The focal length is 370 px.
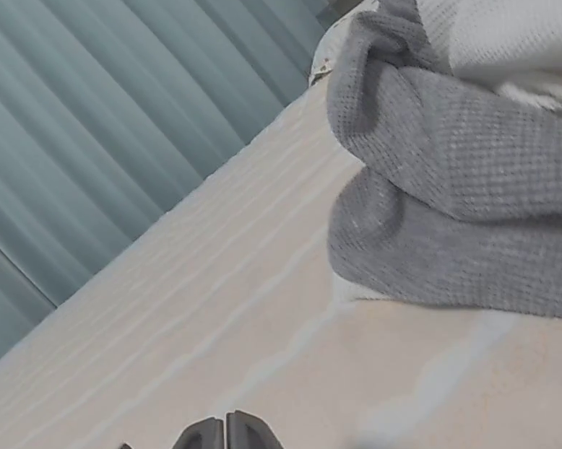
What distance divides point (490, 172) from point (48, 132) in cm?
142.4

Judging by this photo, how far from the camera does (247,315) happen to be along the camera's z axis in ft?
0.831

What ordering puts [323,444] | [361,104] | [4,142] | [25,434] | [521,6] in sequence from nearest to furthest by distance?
1. [521,6]
2. [323,444]
3. [361,104]
4. [25,434]
5. [4,142]

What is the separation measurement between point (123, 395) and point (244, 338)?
0.408 feet

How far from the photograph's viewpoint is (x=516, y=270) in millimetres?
120

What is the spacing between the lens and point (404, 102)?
16.9cm

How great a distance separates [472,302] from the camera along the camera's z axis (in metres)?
0.138

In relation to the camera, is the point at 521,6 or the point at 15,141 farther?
the point at 15,141

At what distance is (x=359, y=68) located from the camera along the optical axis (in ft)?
0.619

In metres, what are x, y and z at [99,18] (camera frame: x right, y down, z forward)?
(-0.631, -0.753, 1.140)

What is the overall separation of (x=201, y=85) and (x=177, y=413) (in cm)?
127.2

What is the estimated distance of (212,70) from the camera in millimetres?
1293

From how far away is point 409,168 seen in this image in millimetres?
162

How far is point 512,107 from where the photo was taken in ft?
0.396

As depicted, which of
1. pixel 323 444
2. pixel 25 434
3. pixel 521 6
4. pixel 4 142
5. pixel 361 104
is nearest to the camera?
pixel 521 6

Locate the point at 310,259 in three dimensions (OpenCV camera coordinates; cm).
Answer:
(2.1, 2.4, 26.5)

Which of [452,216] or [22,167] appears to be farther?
[22,167]

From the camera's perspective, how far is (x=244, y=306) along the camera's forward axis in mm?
267

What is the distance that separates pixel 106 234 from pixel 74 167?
0.907 feet

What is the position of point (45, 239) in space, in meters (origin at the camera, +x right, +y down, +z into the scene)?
(-0.883, 0.057, 1.238)

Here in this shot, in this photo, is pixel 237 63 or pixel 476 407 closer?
pixel 476 407

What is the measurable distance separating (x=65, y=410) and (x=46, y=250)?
45.69 inches

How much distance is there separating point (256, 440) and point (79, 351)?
0.478 m
